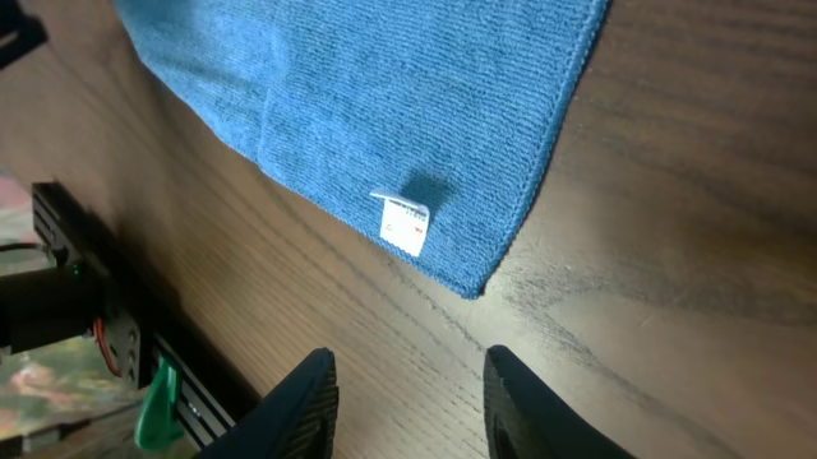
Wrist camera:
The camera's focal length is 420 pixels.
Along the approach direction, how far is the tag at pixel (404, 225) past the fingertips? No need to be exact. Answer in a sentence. For the fingertips to be even with the tag at pixel (404, 225), the arm must advance 9 centimeters.
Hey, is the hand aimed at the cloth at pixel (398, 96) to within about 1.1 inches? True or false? False
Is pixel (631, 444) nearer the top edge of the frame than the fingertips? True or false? False.
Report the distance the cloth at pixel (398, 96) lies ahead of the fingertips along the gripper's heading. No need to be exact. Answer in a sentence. Along the gripper's pointing direction, the cloth at pixel (398, 96) lies ahead of the fingertips by 10 centimeters.
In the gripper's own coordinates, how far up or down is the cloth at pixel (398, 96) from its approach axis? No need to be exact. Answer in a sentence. The TCP, moving up or down in the end effector's frame to center on the cloth at pixel (398, 96), needs to go 5 centimeters up.
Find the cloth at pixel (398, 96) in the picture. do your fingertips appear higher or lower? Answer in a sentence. The fingertips are lower in the picture.
